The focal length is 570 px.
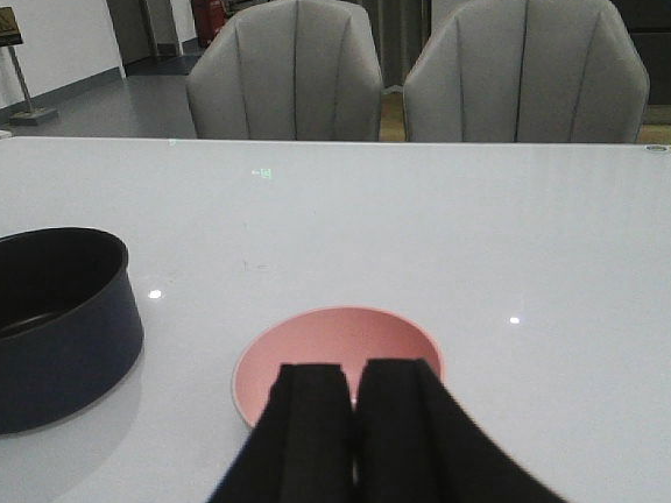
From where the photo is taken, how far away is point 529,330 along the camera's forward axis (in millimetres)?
481

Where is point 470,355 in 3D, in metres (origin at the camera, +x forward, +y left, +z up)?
(0.458, -0.107, -0.083)

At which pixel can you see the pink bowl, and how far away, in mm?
(344,338), 429 mm

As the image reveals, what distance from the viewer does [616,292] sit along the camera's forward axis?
517mm

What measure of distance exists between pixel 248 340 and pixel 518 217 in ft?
1.14

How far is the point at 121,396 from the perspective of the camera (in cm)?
45.0

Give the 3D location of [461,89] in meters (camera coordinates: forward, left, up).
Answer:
(1.230, -0.271, 0.348)

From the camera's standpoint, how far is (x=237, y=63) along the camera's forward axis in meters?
1.36

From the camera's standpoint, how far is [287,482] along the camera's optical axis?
8.0 centimetres

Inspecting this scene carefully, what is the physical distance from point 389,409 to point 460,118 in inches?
47.91

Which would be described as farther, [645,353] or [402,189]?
[402,189]

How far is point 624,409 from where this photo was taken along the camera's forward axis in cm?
39.9

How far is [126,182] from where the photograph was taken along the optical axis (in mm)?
854

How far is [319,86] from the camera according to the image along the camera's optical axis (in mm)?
1348

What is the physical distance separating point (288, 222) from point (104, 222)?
0.793ft

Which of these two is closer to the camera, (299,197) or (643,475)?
(643,475)

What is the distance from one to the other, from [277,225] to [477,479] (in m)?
0.62

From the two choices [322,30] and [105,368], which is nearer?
[105,368]
